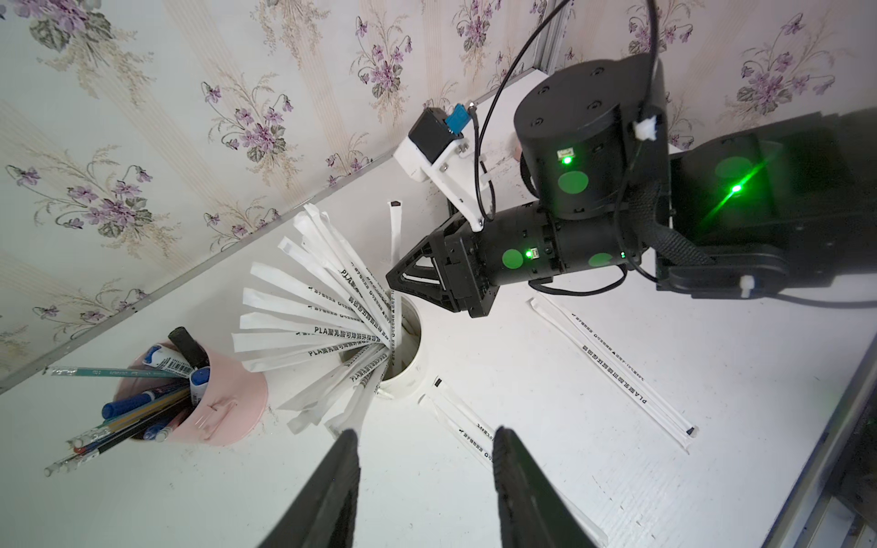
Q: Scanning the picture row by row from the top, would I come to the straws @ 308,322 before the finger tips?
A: yes
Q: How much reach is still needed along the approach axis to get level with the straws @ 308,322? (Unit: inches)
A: about 7.2in
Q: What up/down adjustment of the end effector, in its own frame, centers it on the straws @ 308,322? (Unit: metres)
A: down 0.089m
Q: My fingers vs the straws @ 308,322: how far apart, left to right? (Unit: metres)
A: left 0.121m
